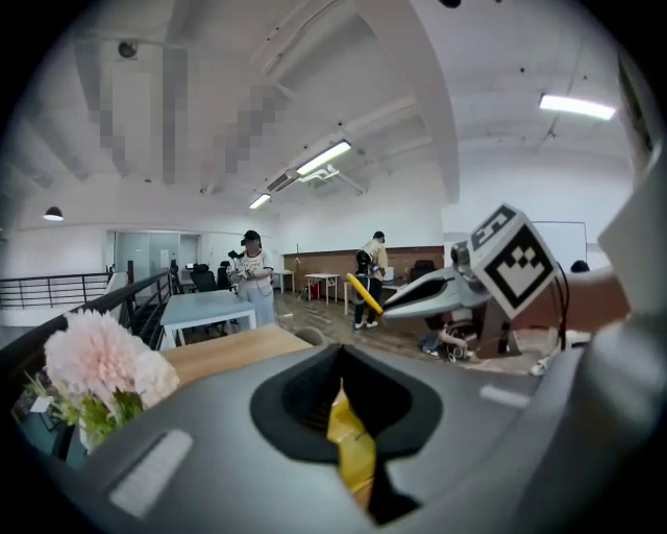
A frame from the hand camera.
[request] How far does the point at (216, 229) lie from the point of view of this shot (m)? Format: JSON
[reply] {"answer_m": 4.395}
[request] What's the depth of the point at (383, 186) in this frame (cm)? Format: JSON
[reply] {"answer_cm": 326.4}
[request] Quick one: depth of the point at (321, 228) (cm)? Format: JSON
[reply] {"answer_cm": 446.8}
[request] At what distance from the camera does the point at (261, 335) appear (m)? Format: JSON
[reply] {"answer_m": 0.783}
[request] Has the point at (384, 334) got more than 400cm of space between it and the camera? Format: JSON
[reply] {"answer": false}
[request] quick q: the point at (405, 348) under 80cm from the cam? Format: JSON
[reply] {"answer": false}
